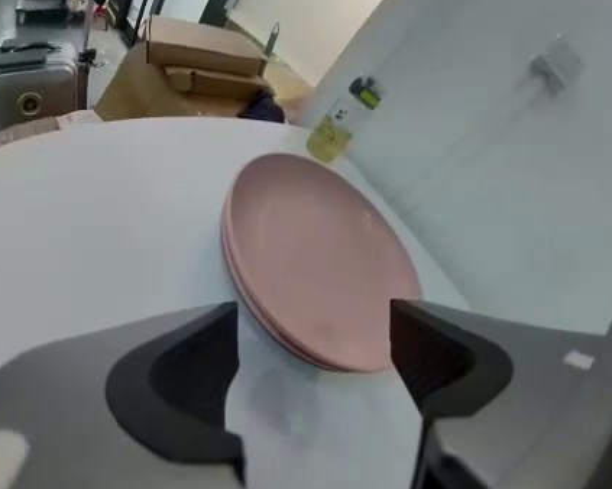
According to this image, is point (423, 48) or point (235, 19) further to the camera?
point (235, 19)

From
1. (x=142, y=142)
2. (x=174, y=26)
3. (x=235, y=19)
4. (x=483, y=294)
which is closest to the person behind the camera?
(x=142, y=142)

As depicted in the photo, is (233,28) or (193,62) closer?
(193,62)

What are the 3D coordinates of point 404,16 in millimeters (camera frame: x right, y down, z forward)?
(199, -459, 269)

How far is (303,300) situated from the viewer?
21.5cm

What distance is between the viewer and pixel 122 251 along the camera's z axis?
0.146m

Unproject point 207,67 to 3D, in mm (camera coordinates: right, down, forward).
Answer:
(-220, -363, 349)

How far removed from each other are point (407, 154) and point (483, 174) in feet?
0.604

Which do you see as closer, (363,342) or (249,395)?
(249,395)

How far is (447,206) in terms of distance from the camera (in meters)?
0.455

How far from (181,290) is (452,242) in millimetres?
570

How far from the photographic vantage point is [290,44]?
68.1 cm

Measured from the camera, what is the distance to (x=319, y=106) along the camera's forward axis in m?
0.457

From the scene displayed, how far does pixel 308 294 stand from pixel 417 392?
0.505ft

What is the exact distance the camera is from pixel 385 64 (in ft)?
1.163

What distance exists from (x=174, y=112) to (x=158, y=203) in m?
0.291

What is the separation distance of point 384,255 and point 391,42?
1.454 ft

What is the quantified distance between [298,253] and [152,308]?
0.148 meters

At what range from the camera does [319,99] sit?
44.7cm

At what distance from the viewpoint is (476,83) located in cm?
29.0

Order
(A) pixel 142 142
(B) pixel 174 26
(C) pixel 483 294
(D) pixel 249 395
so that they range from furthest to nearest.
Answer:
(C) pixel 483 294, (B) pixel 174 26, (A) pixel 142 142, (D) pixel 249 395

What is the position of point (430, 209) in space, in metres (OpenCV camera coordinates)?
(0.304, -0.078, 0.480)

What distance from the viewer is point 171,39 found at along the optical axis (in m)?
0.277
